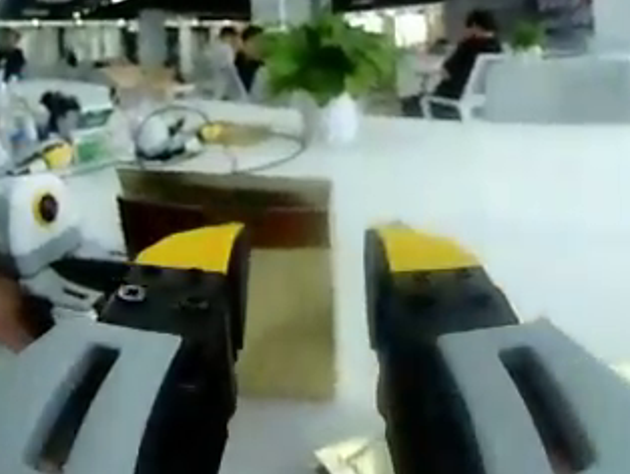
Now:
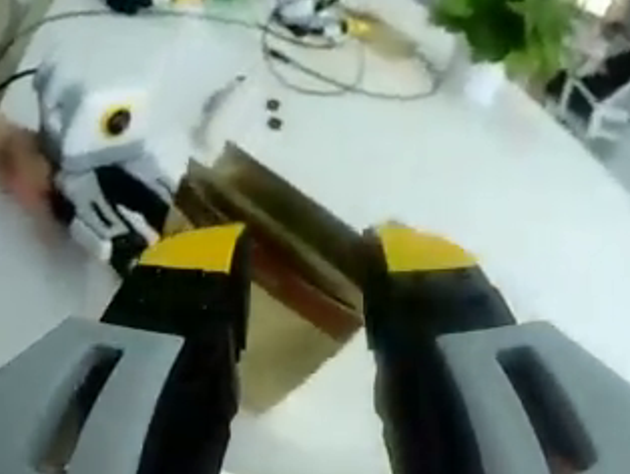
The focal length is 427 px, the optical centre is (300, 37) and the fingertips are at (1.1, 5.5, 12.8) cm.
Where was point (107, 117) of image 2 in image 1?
[37, 204]
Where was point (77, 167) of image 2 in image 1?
[33, 268]
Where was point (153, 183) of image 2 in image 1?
[105, 256]
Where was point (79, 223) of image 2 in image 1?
[59, 309]
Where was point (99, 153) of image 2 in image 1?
[46, 247]
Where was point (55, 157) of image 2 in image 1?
[10, 268]
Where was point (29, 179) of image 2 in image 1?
out of view
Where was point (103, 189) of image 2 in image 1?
[66, 277]
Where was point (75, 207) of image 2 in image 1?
[50, 300]
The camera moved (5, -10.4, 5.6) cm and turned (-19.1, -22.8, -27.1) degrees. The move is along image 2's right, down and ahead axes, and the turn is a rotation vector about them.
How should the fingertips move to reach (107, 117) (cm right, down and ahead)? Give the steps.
In image 1: (37, 204)
Lens distortion: large, but it has little effect on this depth
With the camera's turn undone = (37, 204) rotated by (19.1, 22.8, 27.1) degrees = (227, -32)
Parallax in y = -32 - 117 = -149 px
Pixels from centre = -32 - 37 = -69 px
Depth = (focal length · move down - pixels from centre · move ahead) / parallax = (427 · (-10.4) - (-69) · 5.6) / (-149) = (-4440.8 - (-386.4)) / (-149) = -4054.4 / (-149) = 27.2 cm
Right of the camera ≈ -13.5 cm
Down from the camera ≈ 5.6 cm
Offset = (right, down, depth) - fingertips = (-13.5, 5.6, 27.2) - (1.1, 5.5, 12.8) = (-14.6, 0.1, 14.4) cm
Is that point where the fingertips would close? no
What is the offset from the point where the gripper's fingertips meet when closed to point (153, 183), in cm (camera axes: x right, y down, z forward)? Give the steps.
In image 1: (105, 256)
Lens distortion: large, but it has little effect on this depth
With the camera's turn undone = (105, 256) rotated by (19.1, 22.8, 27.1) degrees = (257, 32)
Parallax in y = 32 - 183 = -151 px
Pixels from centre = 32 - 37 = -5 px
Depth = (focal length · move down - pixels from centre · move ahead) / parallax = (427 · (-10.4) - (-5) · 5.6) / (-151) = (-4440.8 - (-28)) / (-151) = -4412.8 / (-151) = 29.2 cm
Right of the camera ≈ -11.0 cm
Down from the camera ≈ 11.0 cm
Offset = (right, down, depth) - fingertips = (-11.0, 11.0, 29.2) - (1.1, 5.5, 12.8) = (-12.1, 5.5, 16.4) cm
Is that point where the fingertips would close? no
